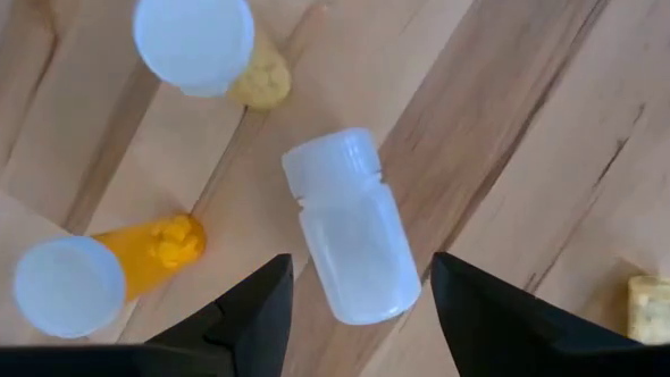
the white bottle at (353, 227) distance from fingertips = 1.4 centimetres
